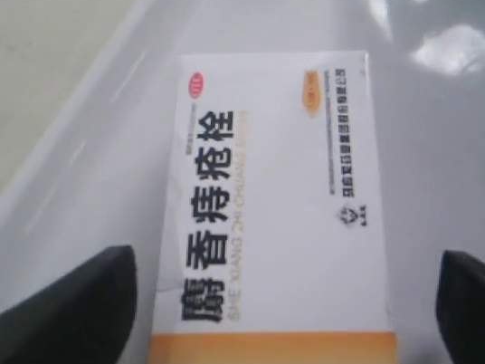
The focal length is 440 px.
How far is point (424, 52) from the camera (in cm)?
17.9
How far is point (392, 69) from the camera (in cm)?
17.6
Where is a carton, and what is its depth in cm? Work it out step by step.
Location: (272, 227)
Endpoints: (165, 225), (383, 225)
Span in pixels = 383 - 165 = 218 px
True span ≈ 5.7 cm
Distance = focal length · true span / span in pixels = 440 · 5.7 / 218 = 11.5 cm
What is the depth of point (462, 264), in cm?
10.5
